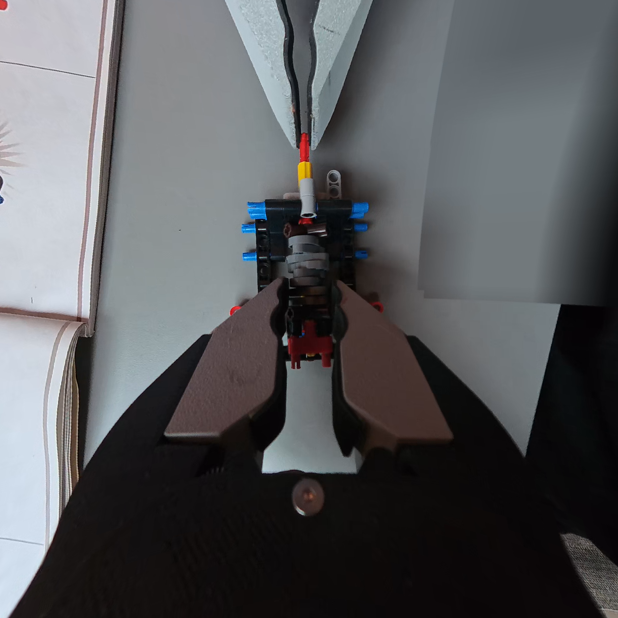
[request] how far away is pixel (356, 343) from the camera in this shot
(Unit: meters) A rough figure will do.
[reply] It's about 0.09 m away.
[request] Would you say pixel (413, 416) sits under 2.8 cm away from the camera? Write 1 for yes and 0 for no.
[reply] 0
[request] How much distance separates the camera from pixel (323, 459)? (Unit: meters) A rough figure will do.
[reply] Close to 0.17 m.
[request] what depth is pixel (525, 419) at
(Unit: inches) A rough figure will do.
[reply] I'd estimate 7 in.
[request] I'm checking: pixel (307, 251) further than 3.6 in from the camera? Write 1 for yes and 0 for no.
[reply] 1
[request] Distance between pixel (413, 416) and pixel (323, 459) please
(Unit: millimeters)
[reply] Somewhere around 122 mm.
